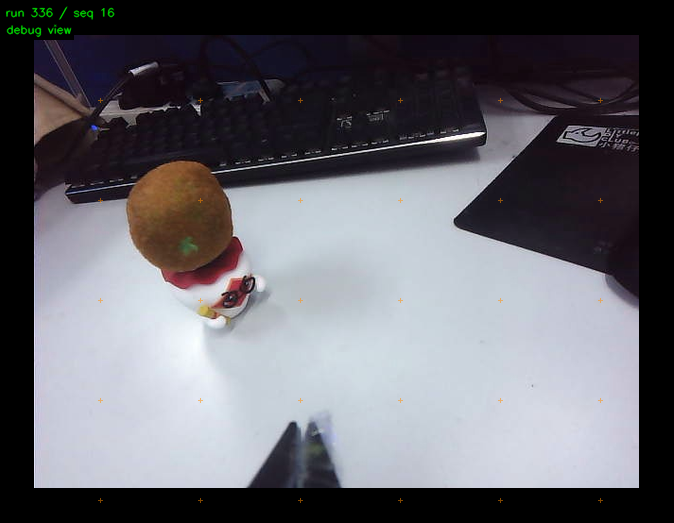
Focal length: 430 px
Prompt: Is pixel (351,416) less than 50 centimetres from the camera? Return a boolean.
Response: True

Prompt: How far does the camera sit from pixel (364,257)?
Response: About 32.0 centimetres

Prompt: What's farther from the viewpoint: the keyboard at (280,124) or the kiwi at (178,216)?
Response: The keyboard

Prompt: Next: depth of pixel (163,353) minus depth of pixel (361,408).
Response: About 5.3 centimetres

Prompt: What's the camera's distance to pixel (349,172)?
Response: About 41.9 centimetres

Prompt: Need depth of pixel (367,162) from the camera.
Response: About 40.3 centimetres

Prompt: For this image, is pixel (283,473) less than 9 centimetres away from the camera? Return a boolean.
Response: False

